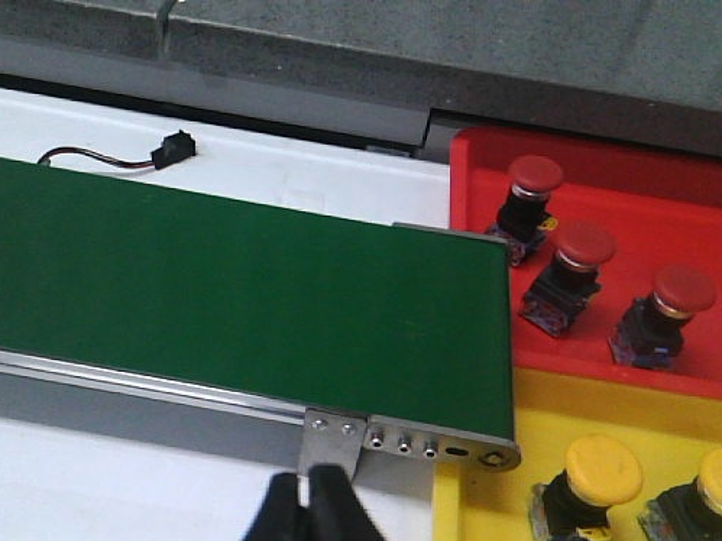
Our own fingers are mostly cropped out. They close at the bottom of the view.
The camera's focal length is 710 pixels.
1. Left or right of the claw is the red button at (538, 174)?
right
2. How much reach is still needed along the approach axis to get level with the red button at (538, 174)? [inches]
approximately 16.0 inches
